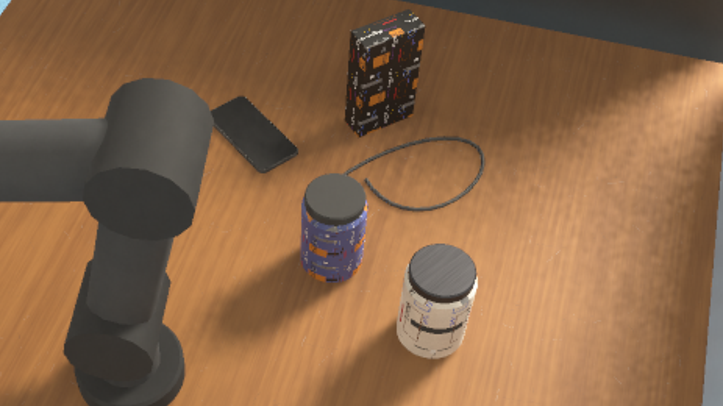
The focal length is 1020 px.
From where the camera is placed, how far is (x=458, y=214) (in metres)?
1.416

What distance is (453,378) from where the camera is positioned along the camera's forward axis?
1.250 m

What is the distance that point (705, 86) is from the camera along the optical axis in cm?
160.4

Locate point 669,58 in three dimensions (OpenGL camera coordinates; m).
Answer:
(0.471, 0.221, -1.640)

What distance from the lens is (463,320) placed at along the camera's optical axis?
1.216m

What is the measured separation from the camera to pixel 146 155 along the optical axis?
0.854 m

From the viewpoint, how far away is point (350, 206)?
4.070ft

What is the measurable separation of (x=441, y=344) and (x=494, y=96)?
0.479 metres

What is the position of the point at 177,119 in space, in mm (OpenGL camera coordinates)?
(-162, 74, -892)

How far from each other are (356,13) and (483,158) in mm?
362

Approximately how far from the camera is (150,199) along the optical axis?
34.37 inches

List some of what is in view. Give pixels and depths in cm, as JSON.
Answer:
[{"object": "jar", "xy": [436, 300], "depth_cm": 117.0}, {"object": "phone", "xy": [253, 135], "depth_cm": 147.9}]

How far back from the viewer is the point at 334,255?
4.190 ft
